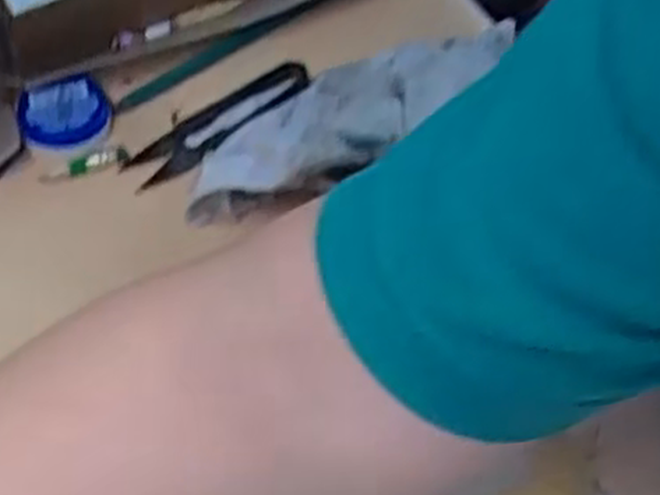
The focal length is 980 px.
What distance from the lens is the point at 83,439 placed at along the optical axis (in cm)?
24.6

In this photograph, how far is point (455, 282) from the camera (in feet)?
0.755

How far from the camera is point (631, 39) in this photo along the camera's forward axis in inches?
8.51

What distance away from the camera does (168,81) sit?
475 mm

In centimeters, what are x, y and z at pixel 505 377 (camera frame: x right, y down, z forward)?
(4.0, 3.1, 23.9)

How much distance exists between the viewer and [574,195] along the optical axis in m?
0.218

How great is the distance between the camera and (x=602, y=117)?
0.712 ft

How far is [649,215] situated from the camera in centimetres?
21.3

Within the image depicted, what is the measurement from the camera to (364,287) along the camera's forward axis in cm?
24.1

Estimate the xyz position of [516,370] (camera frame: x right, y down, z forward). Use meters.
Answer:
(0.042, 0.029, 0.237)

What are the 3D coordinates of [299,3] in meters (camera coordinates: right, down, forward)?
(-0.018, -0.116, 0.494)

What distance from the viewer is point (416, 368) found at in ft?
0.792
